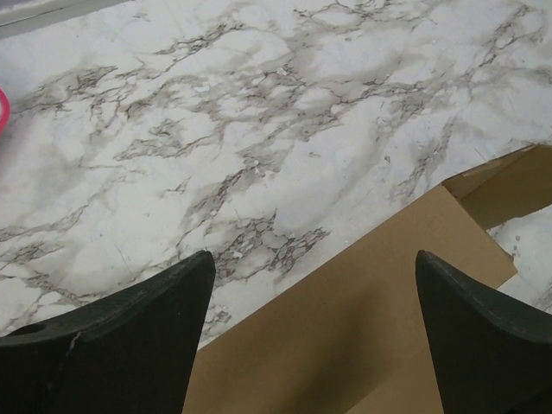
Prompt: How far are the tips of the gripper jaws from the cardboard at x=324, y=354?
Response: Distance is 5 centimetres.

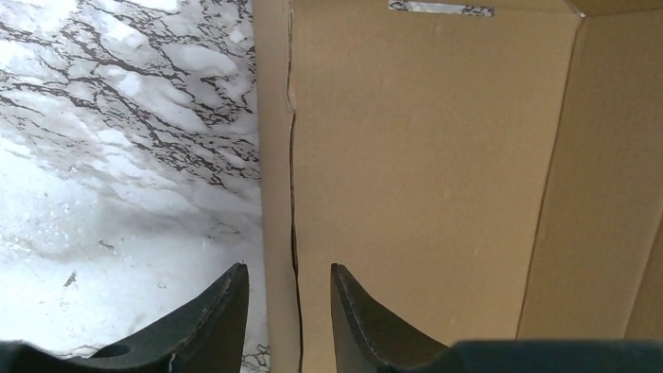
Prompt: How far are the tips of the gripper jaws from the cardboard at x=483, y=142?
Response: Distance is 13 centimetres.

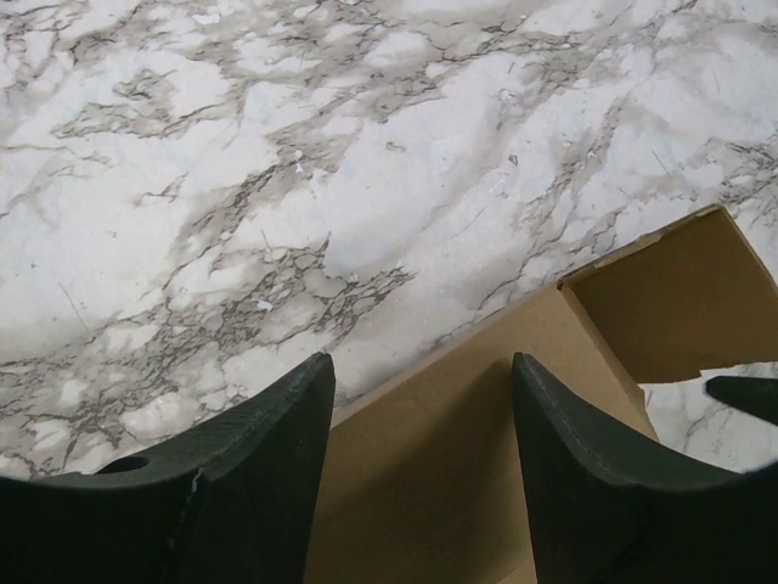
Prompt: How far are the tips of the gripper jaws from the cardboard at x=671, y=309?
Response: Distance is 11 centimetres.

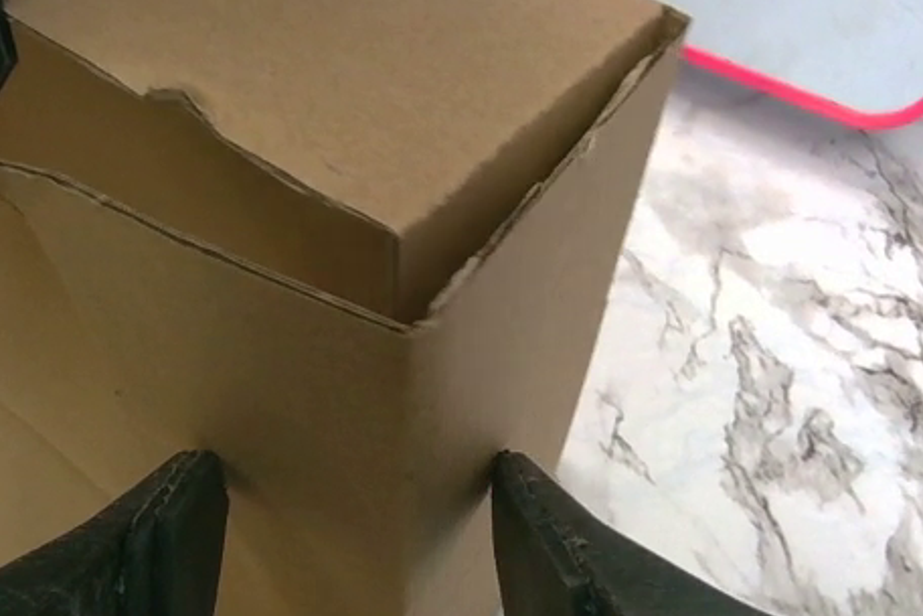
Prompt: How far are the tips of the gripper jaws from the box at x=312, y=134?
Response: Distance is 7 centimetres.

